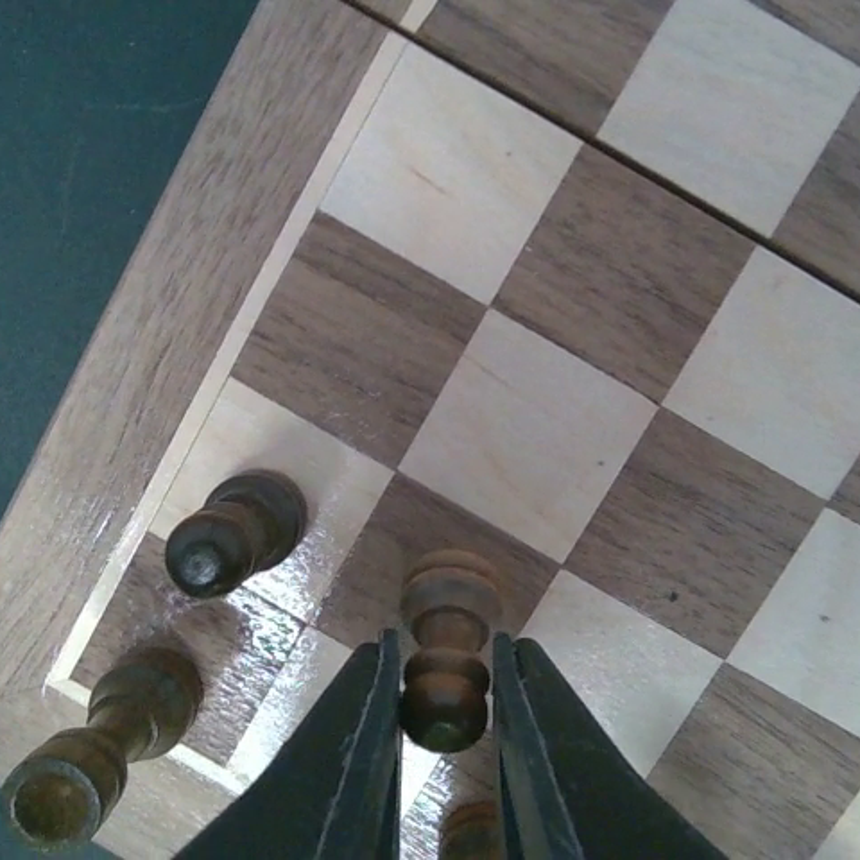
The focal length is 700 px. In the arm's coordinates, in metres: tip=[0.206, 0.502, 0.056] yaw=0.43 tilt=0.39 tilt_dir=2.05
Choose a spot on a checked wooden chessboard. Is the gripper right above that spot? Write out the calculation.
Checked wooden chessboard: pixel (608, 296)
Going straight down, the gripper lands at: (448, 676)
Offset right in the picture ≈ 0.024 m
Offset up in the picture ≈ 0.053 m
Picture right, in the arm's axes = (cos(yaw), sin(yaw)) = (cos(0.43), sin(0.43)) = (0.909, 0.417)
Picture up, in the arm's axes = (-sin(yaw), cos(yaw)) = (-0.417, 0.909)
Move = offset right * picture right + offset up * picture up = 0.024 * (0.909, 0.417) + 0.053 * (-0.417, 0.909) = (0.000, 0.058) m
New position = tip + move = (0.206, 0.502) + (0.000, 0.058) = (0.206, 0.560) m
Length of the move = sqrt(0.000^2 + 0.058^2) = 0.058 m
Lined up (within 0.02 m)? 0.058 >= 0.02, so no
